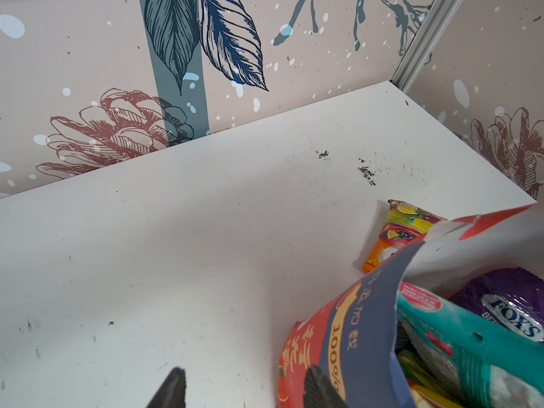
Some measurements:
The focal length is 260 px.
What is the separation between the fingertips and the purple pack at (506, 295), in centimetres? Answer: 22.7 cm
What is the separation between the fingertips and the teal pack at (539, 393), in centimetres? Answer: 15.6 cm
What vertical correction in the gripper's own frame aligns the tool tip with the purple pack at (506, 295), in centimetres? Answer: 4.6 cm down
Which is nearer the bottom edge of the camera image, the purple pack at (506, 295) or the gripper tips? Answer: the gripper tips
